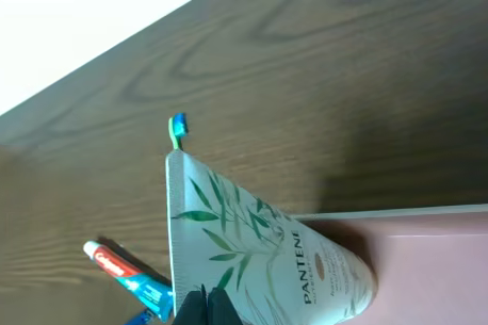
jaw tip to the red-and-teal Colgate toothpaste tube distance (m): 0.28
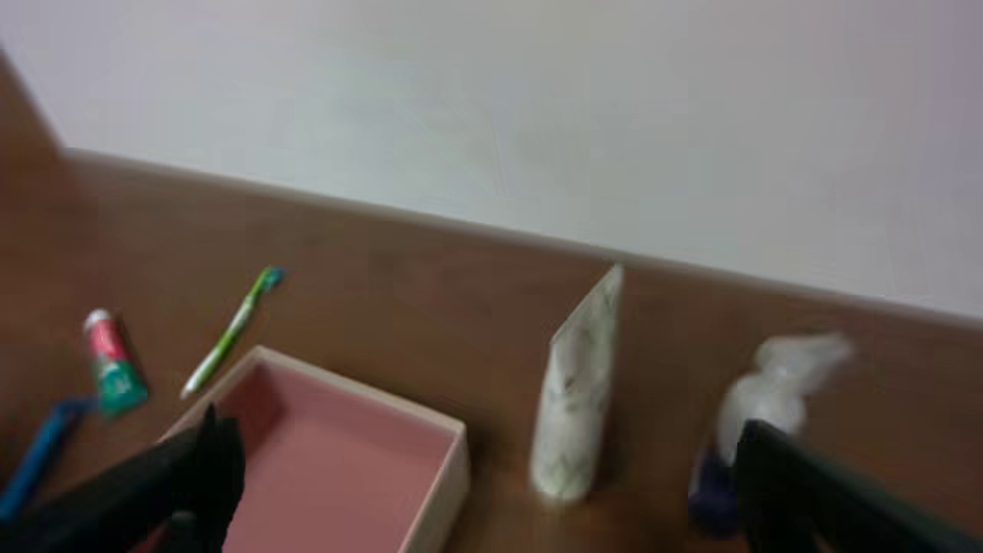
jaw tip to the small bottle @ (796, 360) distance (m): 0.28
